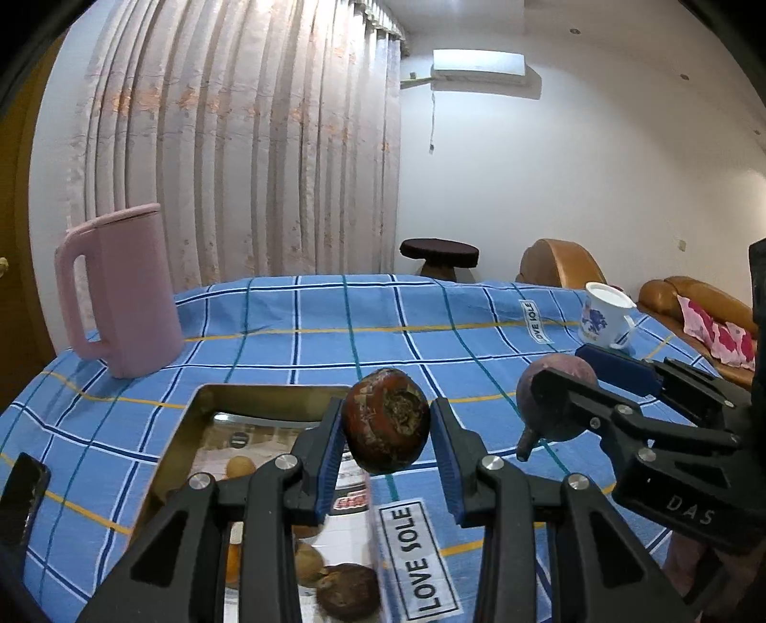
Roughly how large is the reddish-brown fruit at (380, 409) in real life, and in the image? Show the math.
True span ≈ 3.8 cm
Edge pixels: (364, 377), (408, 465)
Apparent span = √((408 − 364)² + (465 − 377)²) = 98 px
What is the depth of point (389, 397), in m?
0.108
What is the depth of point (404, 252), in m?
2.162
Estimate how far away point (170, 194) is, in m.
0.739
